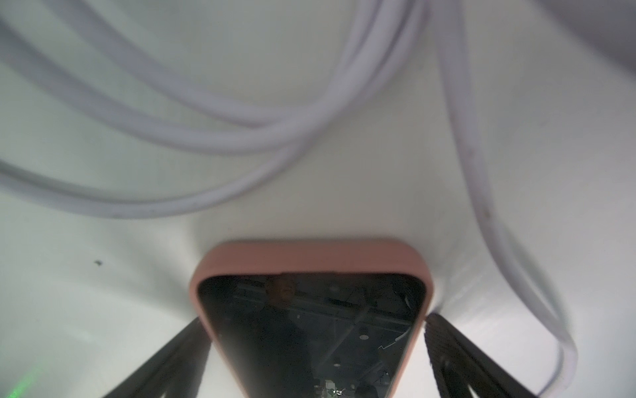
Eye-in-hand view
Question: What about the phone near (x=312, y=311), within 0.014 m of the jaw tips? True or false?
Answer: false

